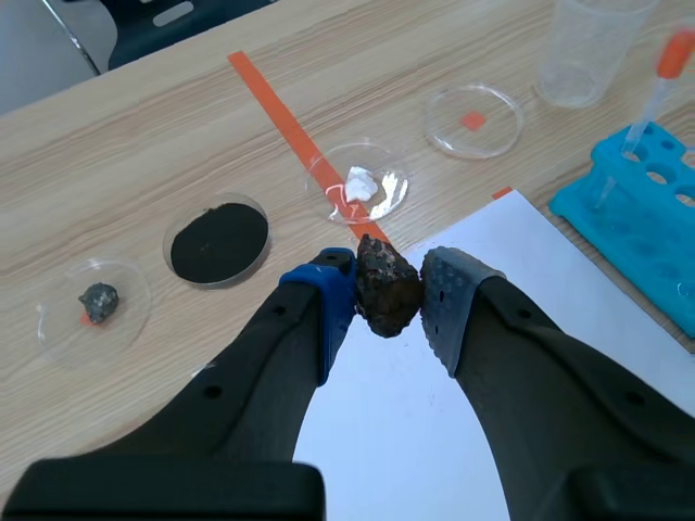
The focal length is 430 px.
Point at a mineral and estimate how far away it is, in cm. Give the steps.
Position in the image: (386, 292)
Opposite edges: (390, 244), (390, 337)
Size in pixels = 337 − 244 = 93 px
Physical size ≈ 3.2 cm
Depth = focal length × physical size ÷ size in pixels = 430 × 3.2 ÷ 93 = 14.8 cm
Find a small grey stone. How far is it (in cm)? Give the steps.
Position in the image: (97, 300)
Opposite edges: (92, 286), (108, 316)
Size in pixels = √((108 − 92)² + (316 − 286)²) = 34 px
Physical size ≈ 2.7 cm
Depth = focal length × physical size ÷ size in pixels = 430 × 2.7 ÷ 34 = 34.1 cm
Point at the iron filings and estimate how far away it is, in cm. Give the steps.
Position in the image: (219, 239)
Opposite edges: (180, 277), (259, 211)
Size in pixels = √((259 − 180)² + (277 − 211)²) = 103 px
Physical size ≈ 8.4 cm
Depth = focal length × physical size ÷ size in pixels = 430 × 8.4 ÷ 103 = 35.1 cm
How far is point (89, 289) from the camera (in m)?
0.33
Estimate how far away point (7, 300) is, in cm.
34.9
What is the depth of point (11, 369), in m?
0.32
